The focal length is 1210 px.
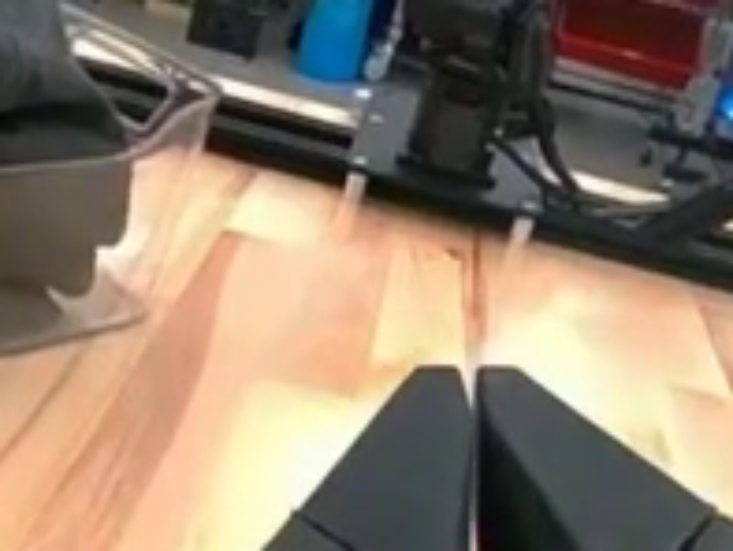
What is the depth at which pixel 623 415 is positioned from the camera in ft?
1.885

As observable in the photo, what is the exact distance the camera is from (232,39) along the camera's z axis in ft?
7.042

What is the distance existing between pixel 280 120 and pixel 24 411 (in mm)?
409

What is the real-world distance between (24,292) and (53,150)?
57mm

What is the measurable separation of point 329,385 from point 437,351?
0.079 m

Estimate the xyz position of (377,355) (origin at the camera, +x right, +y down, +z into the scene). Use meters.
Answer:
(0.005, 0.037, 0.566)

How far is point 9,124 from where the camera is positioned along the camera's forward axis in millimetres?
446

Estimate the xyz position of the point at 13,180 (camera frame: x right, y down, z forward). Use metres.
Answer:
(-0.128, -0.035, 0.434)

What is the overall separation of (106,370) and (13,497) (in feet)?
0.324

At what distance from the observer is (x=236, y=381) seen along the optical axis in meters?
0.509

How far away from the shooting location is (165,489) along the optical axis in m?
0.426

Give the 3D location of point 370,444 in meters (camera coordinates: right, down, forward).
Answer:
(0.000, 0.012, 0.088)

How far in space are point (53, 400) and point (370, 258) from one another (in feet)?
0.840

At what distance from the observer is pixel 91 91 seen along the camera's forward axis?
1.545ft

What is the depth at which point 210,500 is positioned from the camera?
0.428m

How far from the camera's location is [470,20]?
2.362 feet

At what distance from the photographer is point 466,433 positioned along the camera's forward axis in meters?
0.090

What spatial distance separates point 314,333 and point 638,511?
49.5cm
